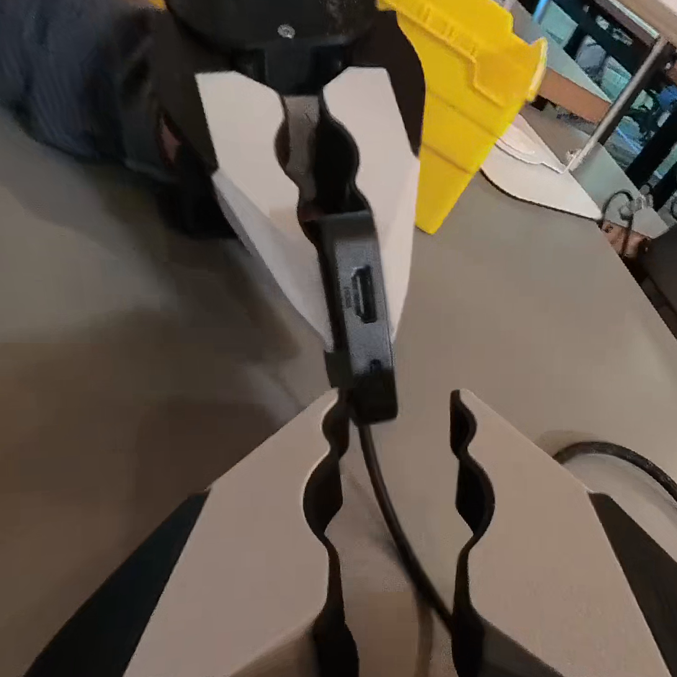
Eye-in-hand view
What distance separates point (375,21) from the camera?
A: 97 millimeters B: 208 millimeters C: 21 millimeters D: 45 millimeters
B
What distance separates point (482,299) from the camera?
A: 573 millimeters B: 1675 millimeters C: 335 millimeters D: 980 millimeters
C
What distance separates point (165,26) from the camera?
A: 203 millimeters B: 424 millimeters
A
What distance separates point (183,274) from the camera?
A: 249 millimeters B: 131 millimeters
A
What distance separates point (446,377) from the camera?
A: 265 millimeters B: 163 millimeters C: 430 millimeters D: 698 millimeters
A
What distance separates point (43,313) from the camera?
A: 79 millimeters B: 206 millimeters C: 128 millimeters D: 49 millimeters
B
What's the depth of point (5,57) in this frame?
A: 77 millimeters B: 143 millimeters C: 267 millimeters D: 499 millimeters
C
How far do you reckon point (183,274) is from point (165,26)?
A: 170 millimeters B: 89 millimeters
B
